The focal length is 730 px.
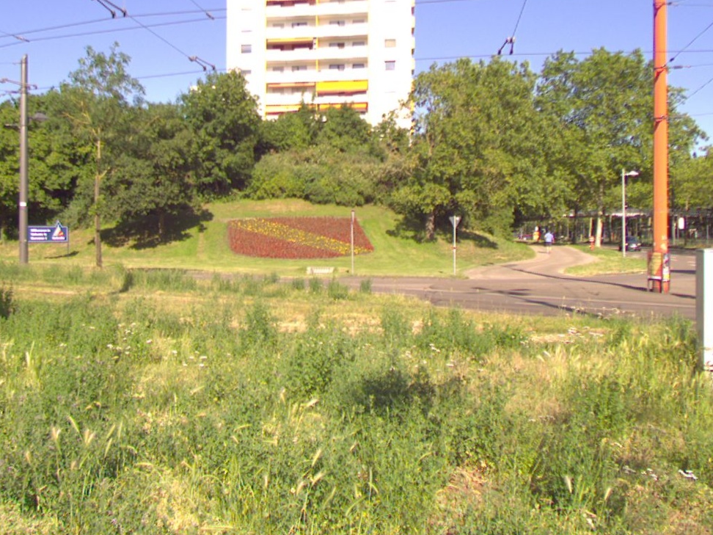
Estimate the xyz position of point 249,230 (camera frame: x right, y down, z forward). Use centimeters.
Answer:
(-713, -238, 4832)

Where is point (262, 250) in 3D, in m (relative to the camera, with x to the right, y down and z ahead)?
(-5.70, -1.00, 44.11)

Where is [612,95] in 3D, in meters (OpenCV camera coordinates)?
(23.85, -15.84, 71.51)

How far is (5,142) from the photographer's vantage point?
4956 cm

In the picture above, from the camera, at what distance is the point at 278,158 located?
2209 inches

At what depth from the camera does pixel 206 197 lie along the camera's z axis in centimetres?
5309

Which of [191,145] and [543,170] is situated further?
[543,170]

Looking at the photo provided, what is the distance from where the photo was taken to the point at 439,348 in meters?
9.16

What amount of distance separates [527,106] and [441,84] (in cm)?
2980

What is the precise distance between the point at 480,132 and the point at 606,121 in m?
30.0

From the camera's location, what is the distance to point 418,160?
50.7 metres

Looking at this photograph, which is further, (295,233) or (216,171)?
(216,171)

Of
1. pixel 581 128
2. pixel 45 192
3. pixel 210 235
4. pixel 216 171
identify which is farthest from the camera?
pixel 581 128

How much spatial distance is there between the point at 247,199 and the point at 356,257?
14087mm

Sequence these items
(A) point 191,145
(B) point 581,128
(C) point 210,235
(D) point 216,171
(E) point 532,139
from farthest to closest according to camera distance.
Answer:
(B) point 581,128
(E) point 532,139
(D) point 216,171
(C) point 210,235
(A) point 191,145

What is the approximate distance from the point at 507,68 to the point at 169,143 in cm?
4401

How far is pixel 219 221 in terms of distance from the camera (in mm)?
50163

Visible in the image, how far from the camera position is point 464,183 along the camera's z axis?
4702 centimetres

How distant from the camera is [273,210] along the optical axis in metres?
52.4

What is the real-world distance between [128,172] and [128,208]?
2.00 m

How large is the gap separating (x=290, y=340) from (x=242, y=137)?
149 feet

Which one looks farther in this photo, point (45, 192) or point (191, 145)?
point (45, 192)

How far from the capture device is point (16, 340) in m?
8.01
